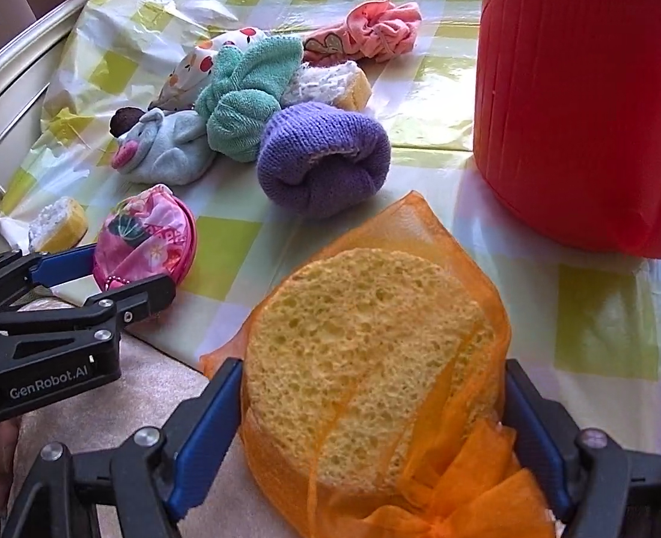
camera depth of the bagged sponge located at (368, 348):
10.3 cm.
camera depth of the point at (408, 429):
8.9 cm.
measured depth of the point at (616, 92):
8.3 cm.
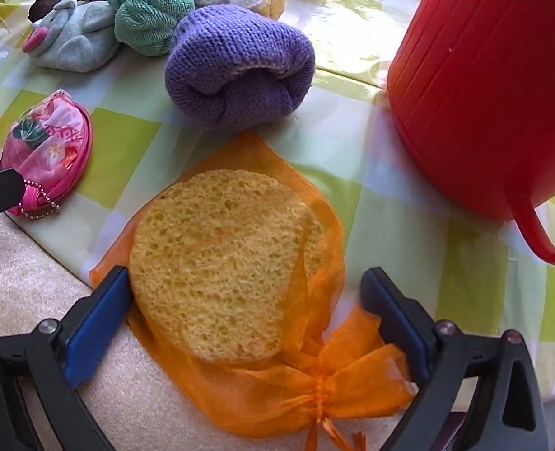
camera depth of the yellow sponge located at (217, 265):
10.1 cm.
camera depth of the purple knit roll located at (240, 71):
9.1 cm.
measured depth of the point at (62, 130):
11.0 cm.
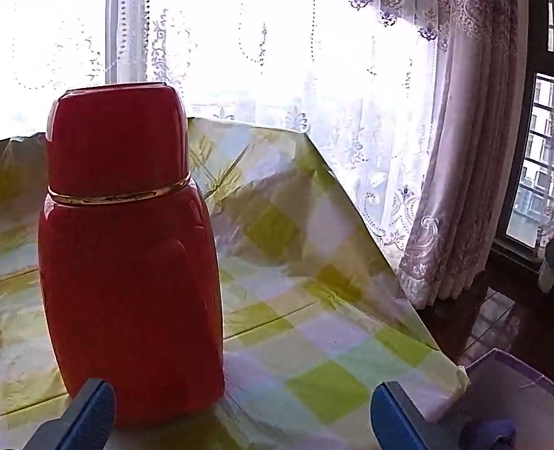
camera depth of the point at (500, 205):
145.2 cm.
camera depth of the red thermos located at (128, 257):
19.1 cm.
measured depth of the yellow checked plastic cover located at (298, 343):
34.3 cm.
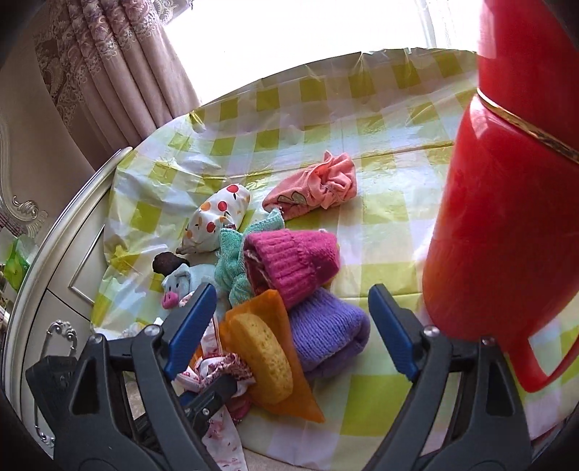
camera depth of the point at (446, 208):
10.9 cm.
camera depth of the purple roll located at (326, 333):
12.8 cm.
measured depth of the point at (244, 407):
14.3 cm.
